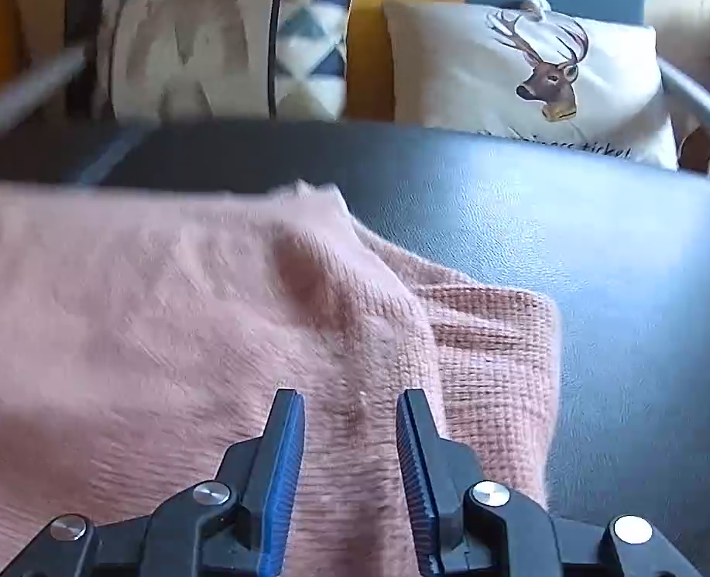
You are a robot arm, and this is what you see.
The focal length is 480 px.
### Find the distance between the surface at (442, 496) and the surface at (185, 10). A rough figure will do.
867 mm

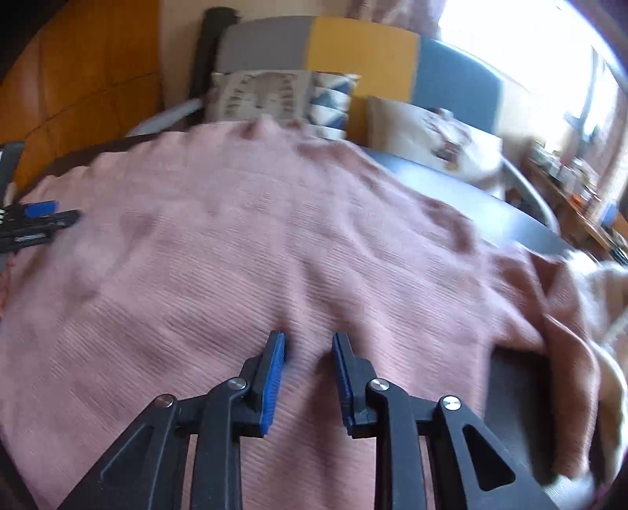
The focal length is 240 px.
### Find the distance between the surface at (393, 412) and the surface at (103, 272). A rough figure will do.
196 mm

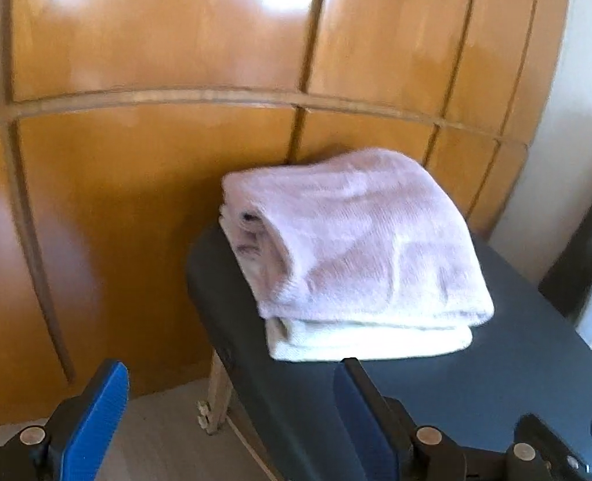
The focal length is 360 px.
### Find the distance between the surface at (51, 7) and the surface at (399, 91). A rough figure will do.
516 mm

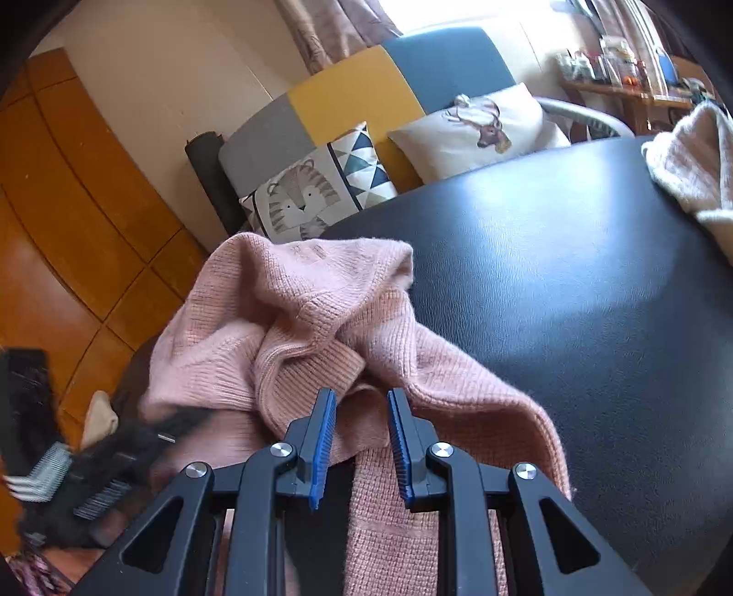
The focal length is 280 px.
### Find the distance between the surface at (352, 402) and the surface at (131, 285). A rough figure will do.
1247 mm

